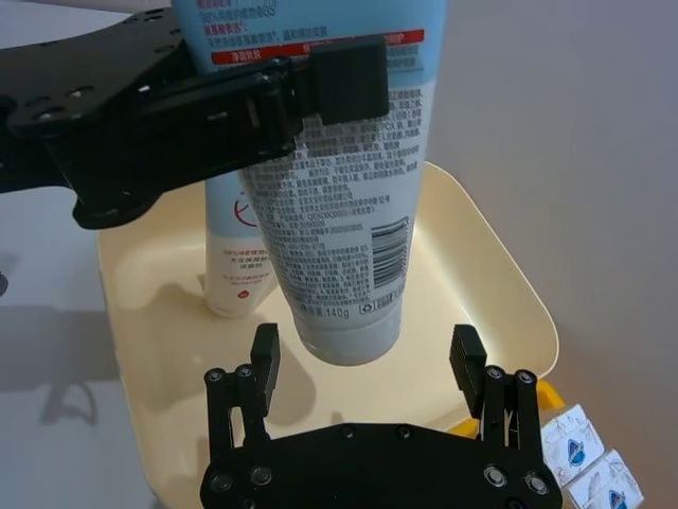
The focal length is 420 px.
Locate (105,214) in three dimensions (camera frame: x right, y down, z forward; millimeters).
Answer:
(-52, -9, 91)

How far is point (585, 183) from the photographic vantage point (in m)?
0.334

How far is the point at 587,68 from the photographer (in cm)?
31.7

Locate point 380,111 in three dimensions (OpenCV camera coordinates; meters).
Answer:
(0.010, -0.035, 0.103)

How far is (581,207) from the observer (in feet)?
1.115

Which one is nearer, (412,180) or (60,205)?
(412,180)

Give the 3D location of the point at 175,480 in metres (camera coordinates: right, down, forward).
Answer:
(-0.111, 0.152, 0.278)

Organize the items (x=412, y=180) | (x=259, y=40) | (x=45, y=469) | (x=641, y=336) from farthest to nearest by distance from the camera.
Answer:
(x=641, y=336) → (x=45, y=469) → (x=412, y=180) → (x=259, y=40)

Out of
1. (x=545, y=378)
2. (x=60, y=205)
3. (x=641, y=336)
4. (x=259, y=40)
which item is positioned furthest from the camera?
(x=545, y=378)

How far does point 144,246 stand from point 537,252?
1.157ft

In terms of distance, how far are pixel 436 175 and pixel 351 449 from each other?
14.99 inches

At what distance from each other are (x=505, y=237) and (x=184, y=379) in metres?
0.318

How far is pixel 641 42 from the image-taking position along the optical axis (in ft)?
0.931

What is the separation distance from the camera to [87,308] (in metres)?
0.325

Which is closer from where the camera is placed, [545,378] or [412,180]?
[412,180]

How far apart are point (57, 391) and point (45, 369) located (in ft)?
0.064

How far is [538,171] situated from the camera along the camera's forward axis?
1.202ft

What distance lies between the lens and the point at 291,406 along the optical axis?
0.336 metres

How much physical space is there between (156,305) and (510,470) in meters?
0.306

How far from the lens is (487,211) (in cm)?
42.3

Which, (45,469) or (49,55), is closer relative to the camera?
(49,55)

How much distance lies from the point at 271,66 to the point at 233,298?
25.7 cm

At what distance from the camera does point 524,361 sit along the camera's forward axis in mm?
389
